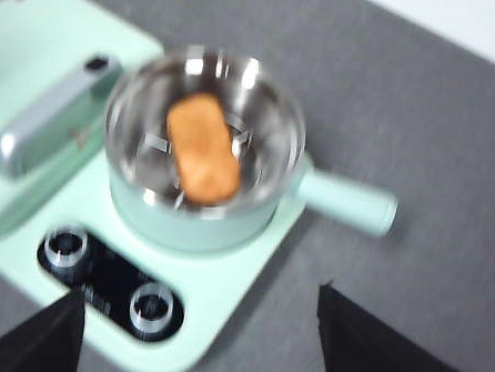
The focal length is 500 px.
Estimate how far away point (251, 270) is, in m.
0.42
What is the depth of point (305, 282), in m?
0.48
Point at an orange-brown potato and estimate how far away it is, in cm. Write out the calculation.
Pixel: (198, 130)
Edge pixels: (175, 155), (231, 142)
Size in pixels = √((231 − 175)² + (155 − 142)²) = 57 px
Actual size ≈ 4.5 cm
Distance = focal length × actual size / size in pixels = 500 × 4.5 / 57 = 39.5 cm
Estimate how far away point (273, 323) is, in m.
0.46
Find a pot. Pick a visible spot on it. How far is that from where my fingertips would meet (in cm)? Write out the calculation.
Where the fingertips would meet: pixel (204, 304), depth ≈ 12.3 cm
Pot: pixel (264, 121), depth ≈ 42.1 cm
Ahead = object depth − fingertip depth = 42.1 − 12.3 = 29.8 cm
Right of the fingertips ≈ 5.3 cm
Down from the fingertips ≈ -8.2 cm
Total distance = √(ahead² + right² + down²) = √(29.8² + 5.3² + (-8.2)²) = 31.4 cm
